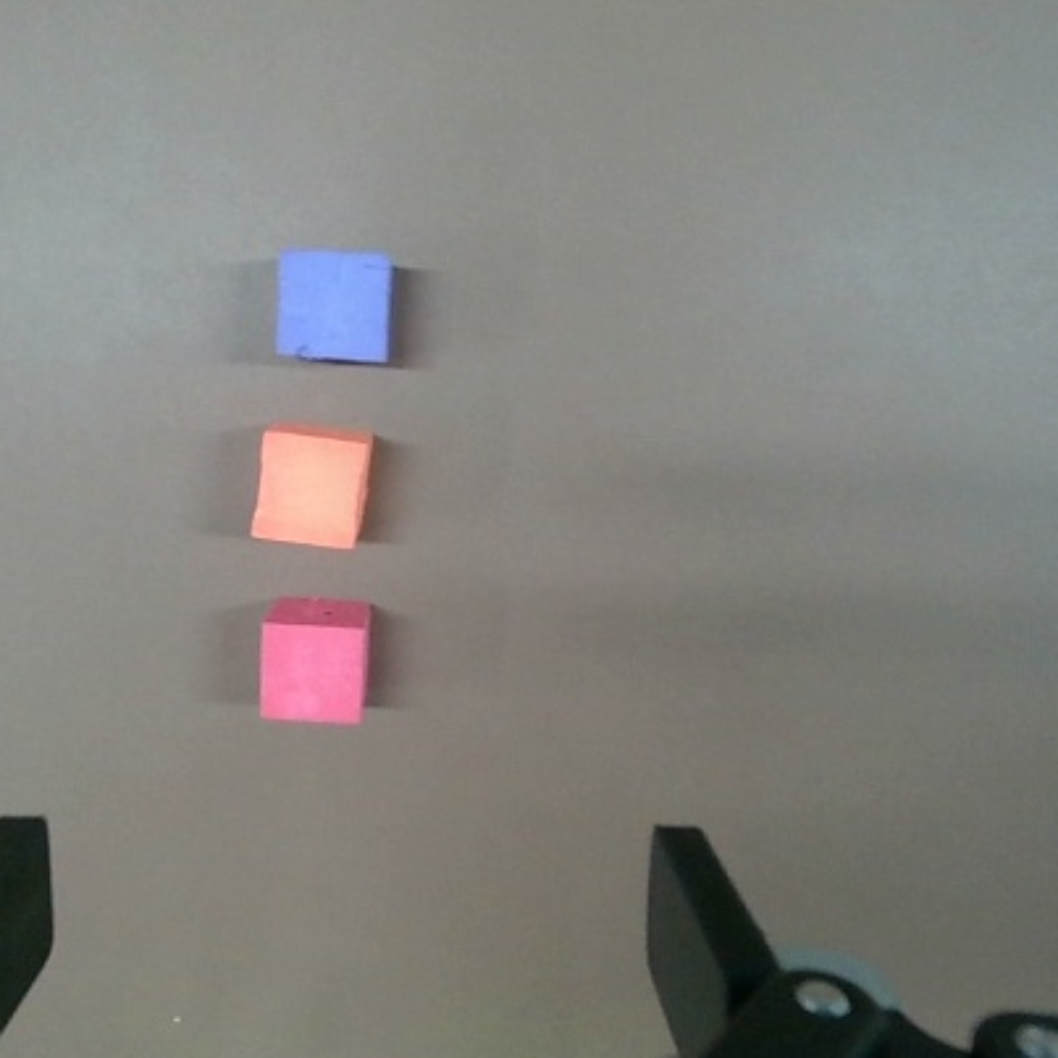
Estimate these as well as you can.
How far away does the red-pink cube at x=316, y=660 sit from the point where this was shot in m?
about 0.600 meters

the orange block at x=308, y=486 how wide
Use m.
about 0.063 meters

What's the as-the-crow-flies distance from the orange block at x=308, y=486 to the purple-blue cube at x=334, y=305 in m?
about 0.103 meters

